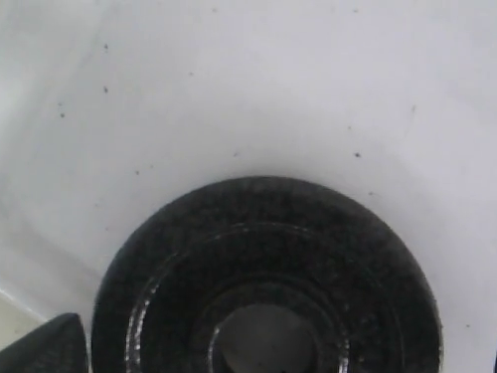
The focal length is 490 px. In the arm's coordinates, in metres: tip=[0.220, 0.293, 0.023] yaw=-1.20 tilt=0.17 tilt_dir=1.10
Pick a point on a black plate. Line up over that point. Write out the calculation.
Black plate: pixel (268, 337)
Spot straight below the gripper: (299, 329)
Gap right in the image: about -0.010 m
Gap up in the image: about -0.009 m
Image right, in the arm's axes = (cos(yaw), sin(yaw)) = (cos(-1.20), sin(-1.20)) = (0.362, -0.932)
Image up, in the arm's axes = (-sin(yaw), cos(yaw)) = (0.932, 0.362)
Move = gap right * image right + gap up * image up = -0.010 * (0.362, -0.932) + (-0.009) * (0.932, 0.362) = (-0.012, 0.006) m
Target = tip + move = (0.220, 0.293) + (-0.012, 0.006) = (0.208, 0.299) m
Distance to move = sqrt((-0.012)^2 + 0.006^2) = 0.013 m
Lined up already (within 0.02 m)? 0.013 < 0.02, so yes
